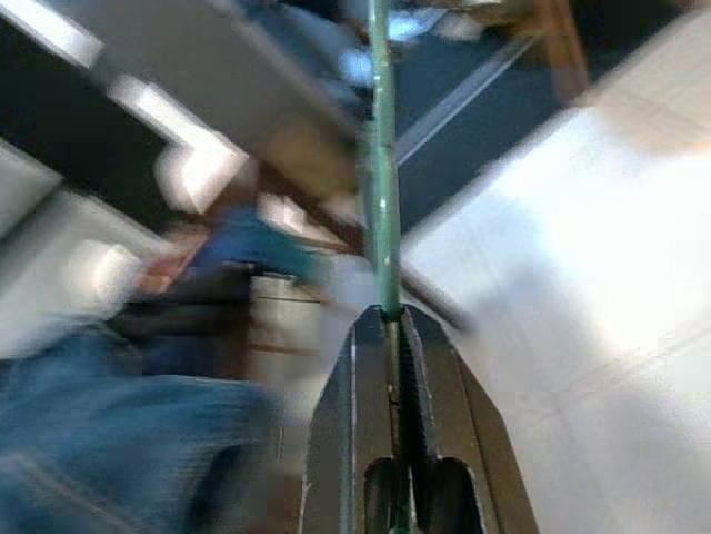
> Depth check: is the point at (384, 382) in front of the green bar near (383, 167) from the camera's point of view?
Yes
> Where along the depth axis is the point at (507, 492), counting from the camera? Use a full sentence.
The picture puts the point at (507, 492) at a depth of 6.3 centimetres.
> Tell me how far into the scene the point at (444, 435) sits, measured from the camera. Use a full sentence.
The point at (444, 435) has a depth from the camera of 6.8 centimetres.
